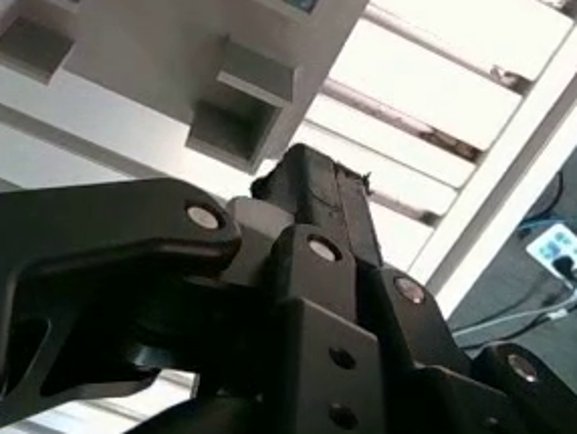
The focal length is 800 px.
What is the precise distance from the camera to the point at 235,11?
13.65 inches

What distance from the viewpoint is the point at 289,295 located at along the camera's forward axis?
10.5cm

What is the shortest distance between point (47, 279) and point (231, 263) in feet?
0.106

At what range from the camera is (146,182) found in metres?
0.114

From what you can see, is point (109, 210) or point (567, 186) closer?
point (109, 210)

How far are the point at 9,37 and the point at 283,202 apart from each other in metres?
0.224

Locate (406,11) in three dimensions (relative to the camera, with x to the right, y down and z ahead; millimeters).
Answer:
(51, -90, 353)

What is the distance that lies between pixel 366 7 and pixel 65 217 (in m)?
0.271

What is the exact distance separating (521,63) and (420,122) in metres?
0.052

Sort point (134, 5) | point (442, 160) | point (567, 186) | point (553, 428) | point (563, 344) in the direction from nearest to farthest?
point (553, 428) < point (134, 5) < point (442, 160) < point (567, 186) < point (563, 344)

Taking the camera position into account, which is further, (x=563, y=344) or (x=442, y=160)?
(x=563, y=344)

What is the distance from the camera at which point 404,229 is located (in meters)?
0.410

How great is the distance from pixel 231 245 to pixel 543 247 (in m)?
1.332

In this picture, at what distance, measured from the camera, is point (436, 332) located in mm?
121

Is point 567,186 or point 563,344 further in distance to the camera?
point 563,344

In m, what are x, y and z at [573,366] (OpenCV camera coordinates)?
(0.544, 0.285, 1.534)

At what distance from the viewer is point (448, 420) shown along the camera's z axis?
0.304 ft

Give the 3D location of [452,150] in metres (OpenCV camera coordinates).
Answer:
(0.079, -0.032, 0.390)

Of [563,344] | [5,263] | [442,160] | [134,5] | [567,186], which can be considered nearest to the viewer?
[5,263]

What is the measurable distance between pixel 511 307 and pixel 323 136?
1153 millimetres

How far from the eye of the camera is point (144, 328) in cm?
10.7

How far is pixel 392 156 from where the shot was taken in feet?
1.281

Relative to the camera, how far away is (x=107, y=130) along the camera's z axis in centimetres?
38.3
